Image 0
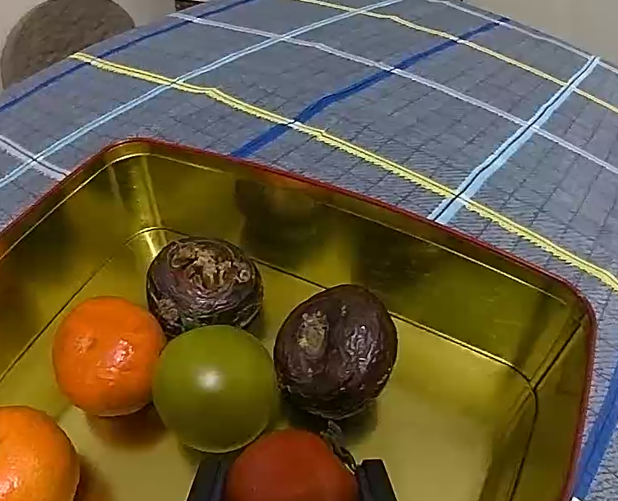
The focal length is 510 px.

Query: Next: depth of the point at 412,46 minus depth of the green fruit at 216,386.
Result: 10.1in
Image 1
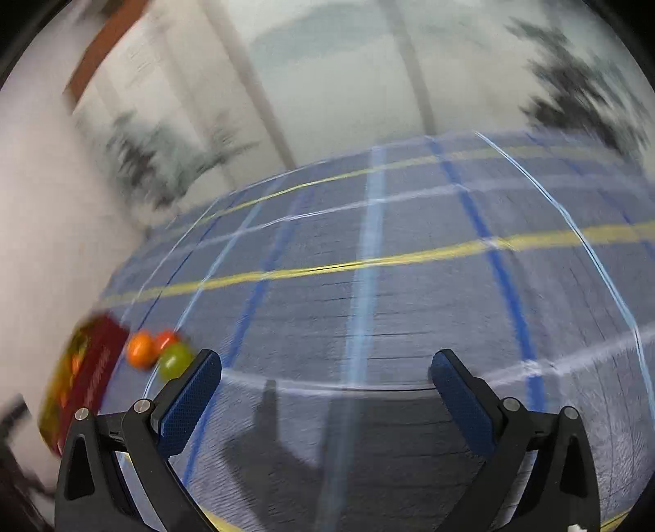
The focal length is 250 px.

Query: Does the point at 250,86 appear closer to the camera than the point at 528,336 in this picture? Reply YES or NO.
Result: NO
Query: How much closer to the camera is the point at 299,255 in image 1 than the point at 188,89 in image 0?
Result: 2.4in
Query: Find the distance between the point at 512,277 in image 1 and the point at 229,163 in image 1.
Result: 47.4in
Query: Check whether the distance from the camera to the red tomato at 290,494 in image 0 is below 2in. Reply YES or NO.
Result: NO
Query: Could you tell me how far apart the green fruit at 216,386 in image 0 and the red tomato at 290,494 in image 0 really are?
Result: 1.6in
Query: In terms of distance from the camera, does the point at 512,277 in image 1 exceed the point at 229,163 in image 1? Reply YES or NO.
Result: NO
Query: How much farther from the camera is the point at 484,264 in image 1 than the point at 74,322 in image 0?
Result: 0.9in
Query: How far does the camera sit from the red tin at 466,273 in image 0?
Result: 5.9in
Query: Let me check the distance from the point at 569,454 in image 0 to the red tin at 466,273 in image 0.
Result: 2.7in
